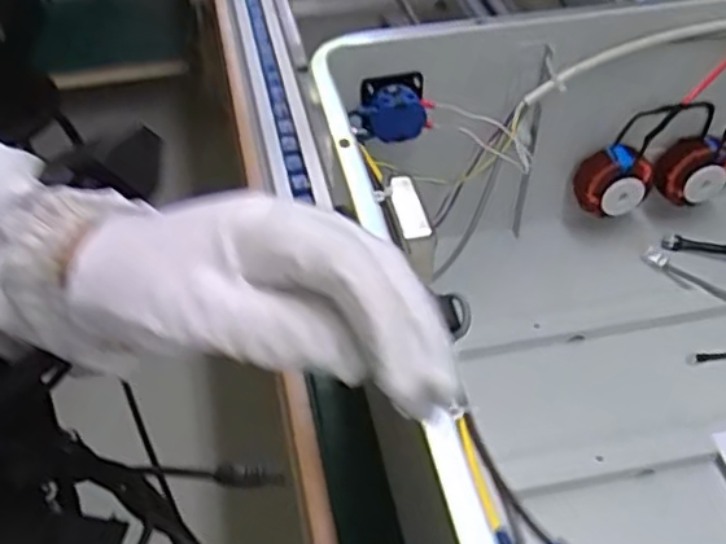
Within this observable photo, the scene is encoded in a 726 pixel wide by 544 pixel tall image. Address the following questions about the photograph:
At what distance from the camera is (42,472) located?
0.357 metres

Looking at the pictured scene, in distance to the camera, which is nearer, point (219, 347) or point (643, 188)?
point (219, 347)

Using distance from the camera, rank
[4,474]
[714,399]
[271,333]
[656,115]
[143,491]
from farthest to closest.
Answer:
[656,115] → [714,399] → [143,491] → [4,474] → [271,333]

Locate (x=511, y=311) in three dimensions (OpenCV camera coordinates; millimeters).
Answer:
(127, 34, 662)

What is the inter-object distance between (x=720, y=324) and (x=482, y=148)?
10.37 inches

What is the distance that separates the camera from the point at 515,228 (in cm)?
73.7

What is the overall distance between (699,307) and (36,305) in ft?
1.814

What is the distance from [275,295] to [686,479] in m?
0.430

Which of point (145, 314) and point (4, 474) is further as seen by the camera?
point (4, 474)

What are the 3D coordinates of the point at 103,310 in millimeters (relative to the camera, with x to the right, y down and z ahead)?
(-88, 13, 257)

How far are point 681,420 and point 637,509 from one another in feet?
0.295

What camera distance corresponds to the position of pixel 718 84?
661 mm

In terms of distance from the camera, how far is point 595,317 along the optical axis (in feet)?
2.177

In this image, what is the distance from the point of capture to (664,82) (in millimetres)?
653

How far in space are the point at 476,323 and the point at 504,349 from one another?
3.2 cm

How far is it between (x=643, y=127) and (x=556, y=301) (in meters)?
0.173

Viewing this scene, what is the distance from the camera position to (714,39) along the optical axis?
0.630 meters

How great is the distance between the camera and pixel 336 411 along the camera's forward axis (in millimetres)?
642

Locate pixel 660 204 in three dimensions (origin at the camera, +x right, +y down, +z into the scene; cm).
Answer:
(31.4, -7.2, 81.5)

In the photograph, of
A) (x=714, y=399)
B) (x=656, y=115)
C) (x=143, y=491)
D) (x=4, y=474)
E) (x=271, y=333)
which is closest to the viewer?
(x=271, y=333)

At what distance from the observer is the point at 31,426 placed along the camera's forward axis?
38.8cm

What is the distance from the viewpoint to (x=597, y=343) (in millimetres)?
650

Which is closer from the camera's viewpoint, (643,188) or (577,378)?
(577,378)
